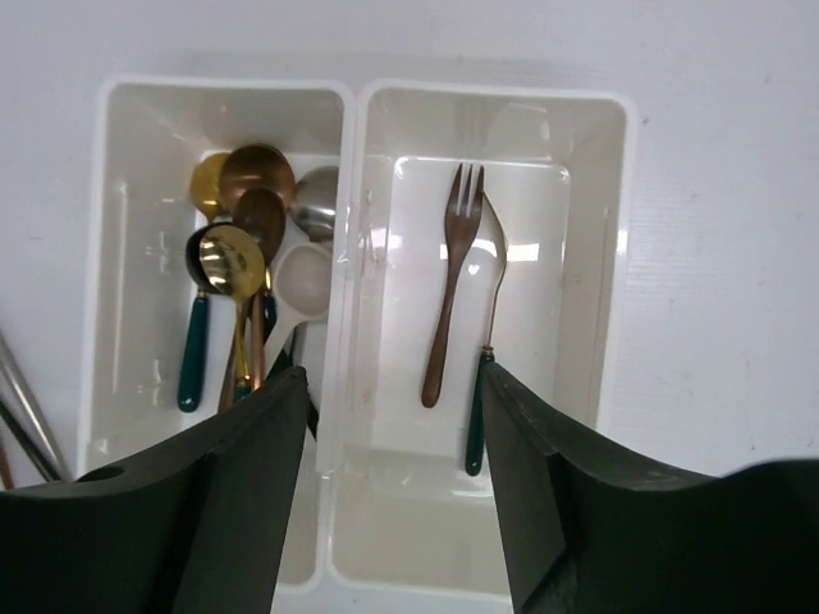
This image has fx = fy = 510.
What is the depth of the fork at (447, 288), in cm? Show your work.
True size ≈ 16.2 cm
Edges: (425, 405), (471, 171)
Size in pixels = sqrt((471 - 425)^2 + (405 - 171)^2) = 238 px
Distance = focal length * true size / size in pixels = 510 * 16.2 / 238 = 34.7 cm
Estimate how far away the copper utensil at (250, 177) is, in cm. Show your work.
True size ≈ 4.6 cm
Edges: (221, 179), (294, 176)
Size in pixels = sqrt((294 - 221)^2 + (179 - 176)^2) = 73 px
Distance = focal length * true size / size in pixels = 510 * 4.6 / 73 = 32.1 cm
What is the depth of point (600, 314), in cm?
26.8
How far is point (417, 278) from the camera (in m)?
0.349
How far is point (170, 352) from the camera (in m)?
0.343
